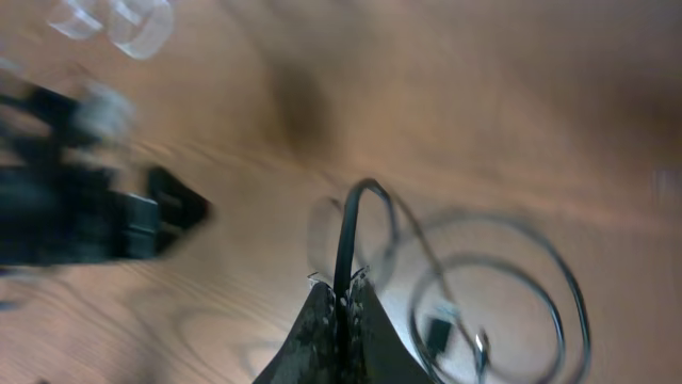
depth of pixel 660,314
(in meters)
It's about 0.266 meters away.
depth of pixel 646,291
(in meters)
It's about 0.271 meters away.
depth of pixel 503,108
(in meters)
It's about 0.329 meters away.
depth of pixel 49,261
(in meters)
It's about 0.211 meters away.
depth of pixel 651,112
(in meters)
It's about 0.285 meters away.
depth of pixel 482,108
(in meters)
It's about 0.336 meters away.
